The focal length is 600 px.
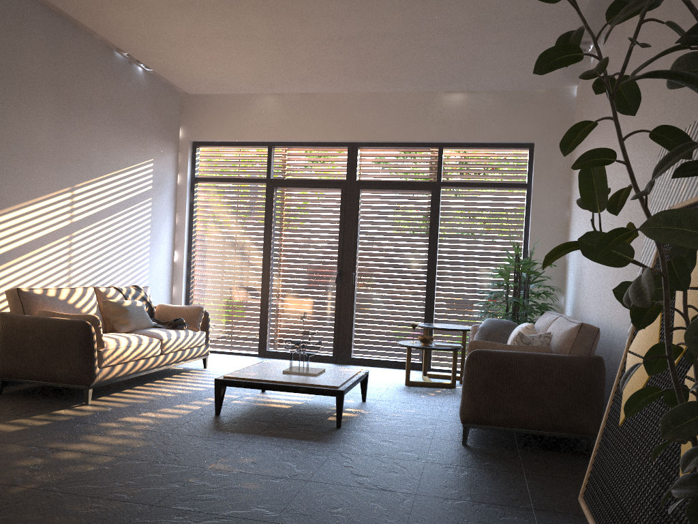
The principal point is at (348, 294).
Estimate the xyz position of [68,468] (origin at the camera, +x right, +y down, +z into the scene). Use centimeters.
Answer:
(-156, 96, 337)

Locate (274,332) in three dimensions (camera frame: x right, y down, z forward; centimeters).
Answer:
(-102, 51, 824)

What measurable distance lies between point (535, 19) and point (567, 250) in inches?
143

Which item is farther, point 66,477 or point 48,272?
point 48,272

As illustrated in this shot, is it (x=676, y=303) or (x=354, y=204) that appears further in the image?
(x=354, y=204)

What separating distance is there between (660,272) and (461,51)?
4844 mm

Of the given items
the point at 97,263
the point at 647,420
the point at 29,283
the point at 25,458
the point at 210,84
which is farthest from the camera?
the point at 210,84

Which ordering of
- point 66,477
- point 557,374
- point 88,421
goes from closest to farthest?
point 66,477, point 557,374, point 88,421

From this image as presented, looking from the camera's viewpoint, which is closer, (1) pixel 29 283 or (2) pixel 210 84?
(1) pixel 29 283

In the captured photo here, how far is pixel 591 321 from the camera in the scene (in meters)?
5.48

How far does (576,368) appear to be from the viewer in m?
4.07

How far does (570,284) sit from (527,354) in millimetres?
2964

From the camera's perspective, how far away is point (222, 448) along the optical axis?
389 cm

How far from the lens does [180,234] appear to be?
8313mm

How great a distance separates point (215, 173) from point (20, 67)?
3.18m

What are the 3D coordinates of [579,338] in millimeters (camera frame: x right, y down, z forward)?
(1594, 296, 4169)

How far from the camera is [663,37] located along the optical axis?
3.71 metres

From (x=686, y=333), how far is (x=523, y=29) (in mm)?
4915

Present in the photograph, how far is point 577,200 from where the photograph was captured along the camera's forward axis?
7.91 ft

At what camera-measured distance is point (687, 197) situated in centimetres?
297

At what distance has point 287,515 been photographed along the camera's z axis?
287 centimetres

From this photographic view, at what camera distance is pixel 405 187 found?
776 centimetres

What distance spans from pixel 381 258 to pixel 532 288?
1.93m
